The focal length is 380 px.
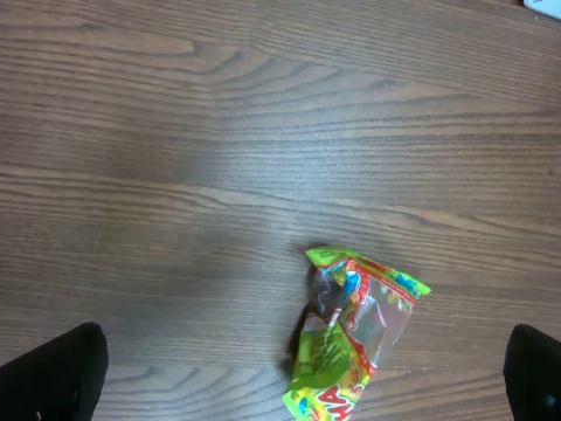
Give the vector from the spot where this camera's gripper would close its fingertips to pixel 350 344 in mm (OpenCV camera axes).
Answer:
(52, 73, 207)

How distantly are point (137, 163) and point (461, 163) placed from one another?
12.05 inches

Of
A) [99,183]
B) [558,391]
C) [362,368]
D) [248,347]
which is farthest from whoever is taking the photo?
[248,347]

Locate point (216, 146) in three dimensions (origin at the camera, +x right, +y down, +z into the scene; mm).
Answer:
(-56, -56, 338)

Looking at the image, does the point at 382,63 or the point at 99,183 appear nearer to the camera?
the point at 99,183

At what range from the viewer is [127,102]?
32.5 cm

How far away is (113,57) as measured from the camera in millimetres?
322

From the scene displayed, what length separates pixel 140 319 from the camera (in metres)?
0.338

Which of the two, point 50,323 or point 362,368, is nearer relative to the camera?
point 362,368

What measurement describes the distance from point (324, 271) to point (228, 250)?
91 millimetres

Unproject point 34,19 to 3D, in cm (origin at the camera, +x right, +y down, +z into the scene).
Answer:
(-19.7, -15.3, 31.2)

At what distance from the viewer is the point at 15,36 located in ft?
1.021

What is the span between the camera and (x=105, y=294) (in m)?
0.332

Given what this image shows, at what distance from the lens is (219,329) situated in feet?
1.141

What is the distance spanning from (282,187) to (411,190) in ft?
0.421

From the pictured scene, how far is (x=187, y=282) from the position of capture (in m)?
0.341

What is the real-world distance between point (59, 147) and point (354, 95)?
260mm

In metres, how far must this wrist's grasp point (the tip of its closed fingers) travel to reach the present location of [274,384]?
0.294

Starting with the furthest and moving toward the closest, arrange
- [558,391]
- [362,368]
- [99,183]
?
1. [99,183]
2. [362,368]
3. [558,391]

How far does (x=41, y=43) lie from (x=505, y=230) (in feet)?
1.511

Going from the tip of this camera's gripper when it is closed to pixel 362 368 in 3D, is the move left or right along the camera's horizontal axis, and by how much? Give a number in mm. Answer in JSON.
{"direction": "right", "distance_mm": 62}

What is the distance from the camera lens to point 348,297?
0.985 feet

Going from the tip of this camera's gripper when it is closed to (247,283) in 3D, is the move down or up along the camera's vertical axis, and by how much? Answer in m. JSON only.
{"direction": "down", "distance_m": 0.033}

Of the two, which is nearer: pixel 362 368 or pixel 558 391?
pixel 558 391

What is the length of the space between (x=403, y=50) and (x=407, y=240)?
18.3cm

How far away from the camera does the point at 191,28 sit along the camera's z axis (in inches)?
12.95

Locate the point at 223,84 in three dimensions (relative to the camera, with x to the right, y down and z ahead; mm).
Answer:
(-49, -110, 336)
